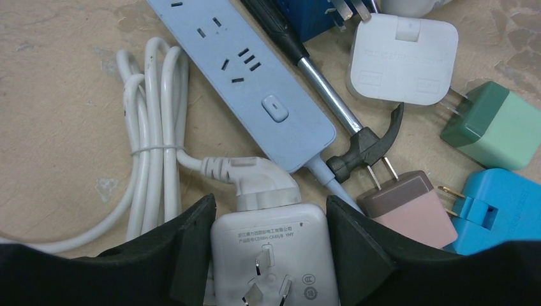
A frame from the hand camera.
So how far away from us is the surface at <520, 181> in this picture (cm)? 16.8 centimetres
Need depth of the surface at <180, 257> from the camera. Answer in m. 0.090 metres
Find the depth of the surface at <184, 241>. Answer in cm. 9.5 centimetres
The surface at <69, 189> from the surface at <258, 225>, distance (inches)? 6.1 inches
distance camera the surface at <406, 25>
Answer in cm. 17.6 centimetres
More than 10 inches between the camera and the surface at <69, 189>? no
